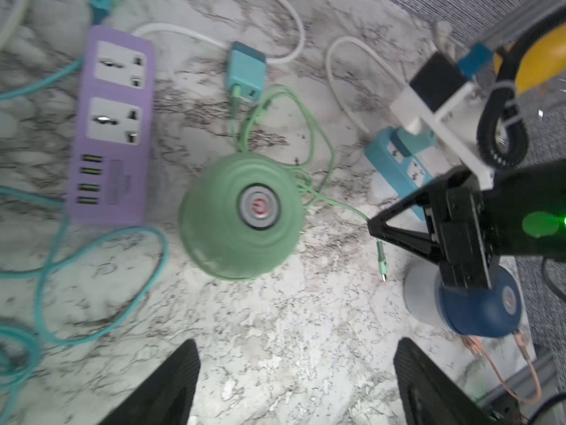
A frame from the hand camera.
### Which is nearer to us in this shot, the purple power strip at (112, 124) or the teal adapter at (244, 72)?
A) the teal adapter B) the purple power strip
B

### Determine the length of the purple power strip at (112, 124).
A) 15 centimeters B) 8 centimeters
A

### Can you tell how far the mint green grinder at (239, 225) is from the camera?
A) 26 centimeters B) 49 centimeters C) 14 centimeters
C

